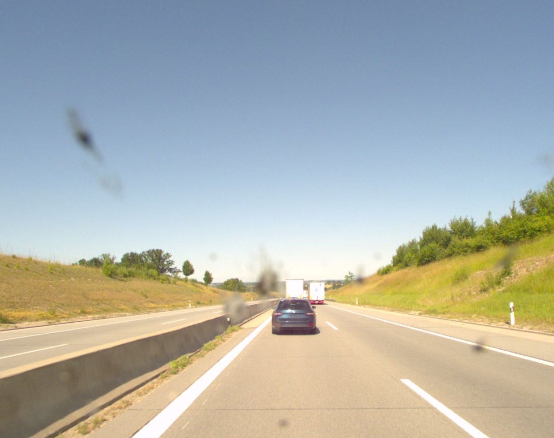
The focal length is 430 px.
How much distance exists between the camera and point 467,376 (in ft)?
24.3

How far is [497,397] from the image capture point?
19.2 ft

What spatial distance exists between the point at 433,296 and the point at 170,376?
119ft

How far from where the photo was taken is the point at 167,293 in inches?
3021

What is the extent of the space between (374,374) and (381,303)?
4784 centimetres

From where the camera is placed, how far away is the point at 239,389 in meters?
6.72

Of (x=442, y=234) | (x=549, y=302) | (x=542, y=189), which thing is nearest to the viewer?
(x=549, y=302)

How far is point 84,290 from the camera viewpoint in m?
47.0

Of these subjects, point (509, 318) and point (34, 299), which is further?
point (34, 299)

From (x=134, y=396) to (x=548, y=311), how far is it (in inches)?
760

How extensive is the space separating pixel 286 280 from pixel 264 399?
5540 centimetres

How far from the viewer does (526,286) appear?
976 inches

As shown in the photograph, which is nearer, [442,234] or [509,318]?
[509,318]

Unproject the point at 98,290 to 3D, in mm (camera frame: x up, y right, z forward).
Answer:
(-8594, -21362, 50975)

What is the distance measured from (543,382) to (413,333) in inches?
376

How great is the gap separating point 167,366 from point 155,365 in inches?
19.6

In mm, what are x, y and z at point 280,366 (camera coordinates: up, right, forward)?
(-3107, 60, 8703)

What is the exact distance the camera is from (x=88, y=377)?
5.73 meters

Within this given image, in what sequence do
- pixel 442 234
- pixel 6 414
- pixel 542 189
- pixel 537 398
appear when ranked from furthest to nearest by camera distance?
pixel 442 234 > pixel 542 189 > pixel 537 398 > pixel 6 414

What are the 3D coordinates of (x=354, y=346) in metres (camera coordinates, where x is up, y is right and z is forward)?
(-3.75, 2.32, 12.23)

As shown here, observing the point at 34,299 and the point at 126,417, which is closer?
the point at 126,417

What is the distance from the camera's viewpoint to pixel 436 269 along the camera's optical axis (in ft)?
167

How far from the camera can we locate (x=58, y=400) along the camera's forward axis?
4883 millimetres
